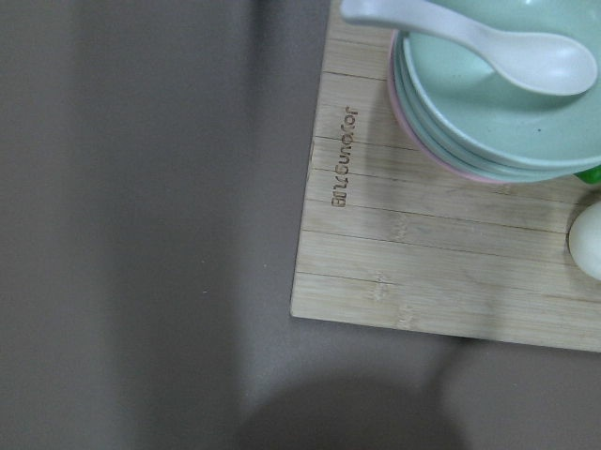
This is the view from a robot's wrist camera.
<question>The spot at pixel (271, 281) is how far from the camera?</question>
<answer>approx. 33.1 centimetres</answer>
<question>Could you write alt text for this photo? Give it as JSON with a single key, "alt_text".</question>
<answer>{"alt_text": "A bamboo board on a grey surface, holding stacked pastel bowls with a white spoon on top and a smooth white object at the right edge."}</answer>
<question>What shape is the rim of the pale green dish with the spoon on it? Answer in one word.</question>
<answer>Round</answer>
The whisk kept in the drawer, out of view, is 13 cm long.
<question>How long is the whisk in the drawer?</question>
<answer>13 cm</answer>
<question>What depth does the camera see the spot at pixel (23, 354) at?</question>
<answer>approx. 33.0 centimetres</answer>
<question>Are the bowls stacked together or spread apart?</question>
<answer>Stacked together</answer>
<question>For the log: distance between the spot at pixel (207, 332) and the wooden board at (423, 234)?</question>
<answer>approx. 17.8 centimetres</answer>
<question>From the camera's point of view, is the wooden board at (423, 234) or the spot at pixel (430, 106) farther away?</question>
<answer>the wooden board at (423, 234)</answer>
